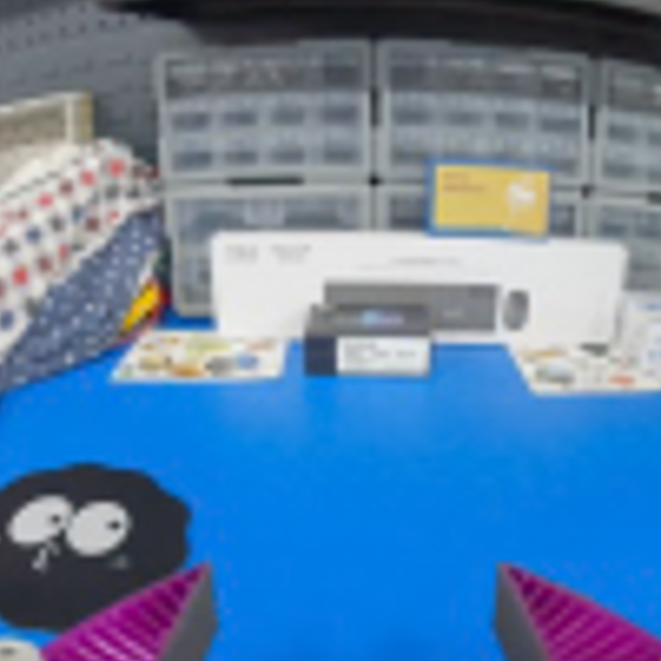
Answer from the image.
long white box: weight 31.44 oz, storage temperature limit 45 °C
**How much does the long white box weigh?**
The long white box weighs 31.44 oz.

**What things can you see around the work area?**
I can see clear plastic drawers, a long white box, a small dark box, a yellow card with a blue border, patterned fabric, some printed sheets and a black shape with cartoon eyes.

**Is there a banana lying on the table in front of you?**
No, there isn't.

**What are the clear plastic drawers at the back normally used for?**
They are normally used for storing and sorting small items.

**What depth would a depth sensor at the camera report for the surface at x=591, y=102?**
The camera is 0.671m from the surface at x=591, y=102.

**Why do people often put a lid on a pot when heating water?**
A lid keeps the heat in, so the water boils faster.

